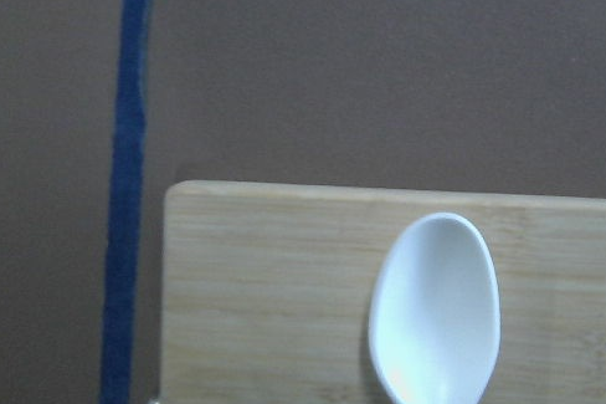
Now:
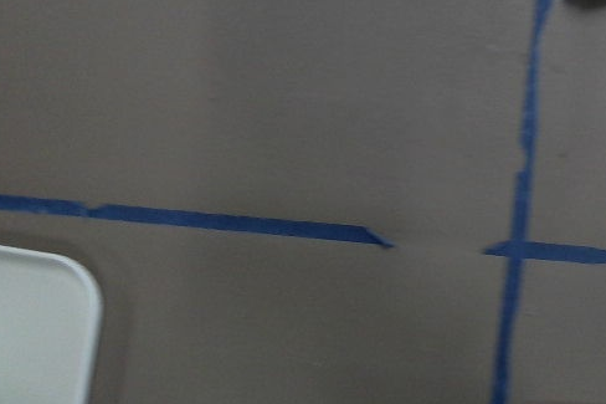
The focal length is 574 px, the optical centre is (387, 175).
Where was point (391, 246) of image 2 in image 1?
out of view
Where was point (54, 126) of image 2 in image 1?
out of view
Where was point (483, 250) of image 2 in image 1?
out of view
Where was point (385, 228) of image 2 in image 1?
out of view
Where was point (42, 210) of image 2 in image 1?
out of view
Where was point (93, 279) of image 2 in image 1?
out of view
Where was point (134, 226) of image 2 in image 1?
out of view
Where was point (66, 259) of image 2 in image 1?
out of view
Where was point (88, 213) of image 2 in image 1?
out of view
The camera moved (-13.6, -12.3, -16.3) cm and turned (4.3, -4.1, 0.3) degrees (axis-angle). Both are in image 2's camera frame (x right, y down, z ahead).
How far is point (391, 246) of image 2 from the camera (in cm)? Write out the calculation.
Same point in image 1: out of view, so can't triangulate
Estimated depth: about 34.7 cm
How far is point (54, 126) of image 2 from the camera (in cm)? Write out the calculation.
Same point in image 1: out of view, so can't triangulate
Estimated depth: about 36.6 cm
